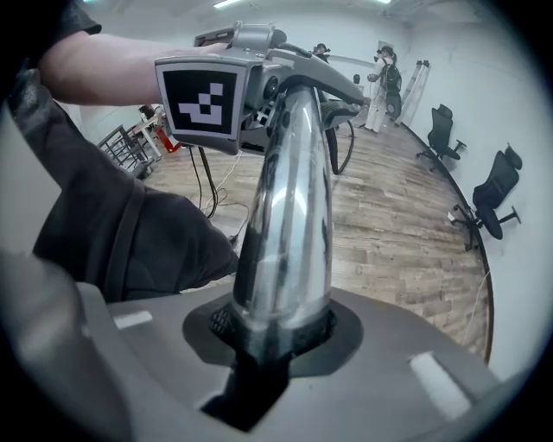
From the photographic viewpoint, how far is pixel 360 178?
1.249m

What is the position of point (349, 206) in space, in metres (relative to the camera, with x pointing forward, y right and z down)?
(1.065, 0.646, -0.089)

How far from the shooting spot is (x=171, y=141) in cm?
190.2

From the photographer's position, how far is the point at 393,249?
0.816 m

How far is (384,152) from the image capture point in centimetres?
154.2

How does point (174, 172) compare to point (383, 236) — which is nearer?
point (383, 236)

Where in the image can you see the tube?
(285, 232)

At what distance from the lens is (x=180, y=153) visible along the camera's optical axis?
6.412 ft

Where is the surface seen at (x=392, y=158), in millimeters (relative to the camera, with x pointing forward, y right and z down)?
(1460, 1721, -864)

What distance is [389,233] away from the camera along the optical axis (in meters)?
0.893

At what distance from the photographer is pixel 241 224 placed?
104.9 centimetres

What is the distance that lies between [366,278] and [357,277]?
73mm

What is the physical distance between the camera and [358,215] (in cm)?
101.1

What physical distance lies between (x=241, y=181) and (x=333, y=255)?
1108 mm

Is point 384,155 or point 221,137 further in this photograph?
point 384,155

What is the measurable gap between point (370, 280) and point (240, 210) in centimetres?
114.6

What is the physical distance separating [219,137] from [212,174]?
1614 millimetres

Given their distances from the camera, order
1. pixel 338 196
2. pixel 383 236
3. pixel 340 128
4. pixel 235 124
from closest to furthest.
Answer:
1. pixel 235 124
2. pixel 383 236
3. pixel 338 196
4. pixel 340 128
